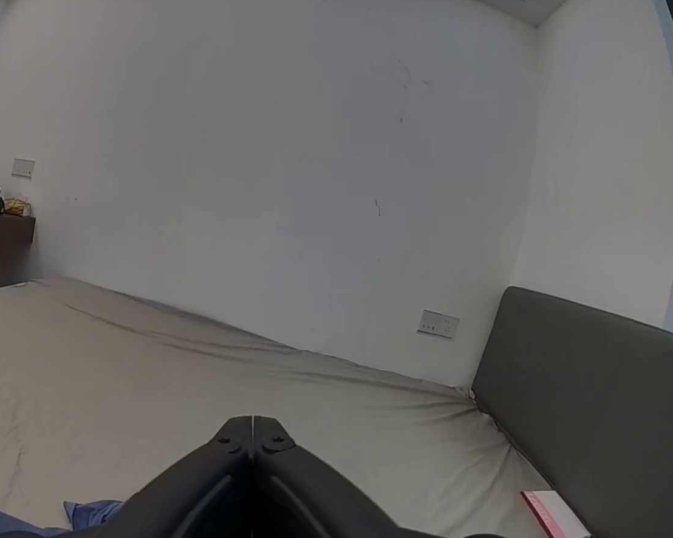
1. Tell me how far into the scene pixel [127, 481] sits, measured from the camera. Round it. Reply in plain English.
0.43m.
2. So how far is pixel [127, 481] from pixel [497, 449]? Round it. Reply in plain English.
The distance is about 1.06m.
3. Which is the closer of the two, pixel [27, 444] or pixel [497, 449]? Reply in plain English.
Pixel [27, 444].
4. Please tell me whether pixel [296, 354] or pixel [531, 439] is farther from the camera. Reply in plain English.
Pixel [296, 354].
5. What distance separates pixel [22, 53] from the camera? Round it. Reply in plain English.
1.16m.
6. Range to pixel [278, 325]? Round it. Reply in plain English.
That's 1.41m.
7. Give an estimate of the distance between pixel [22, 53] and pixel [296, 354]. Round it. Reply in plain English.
I get 2.33m.
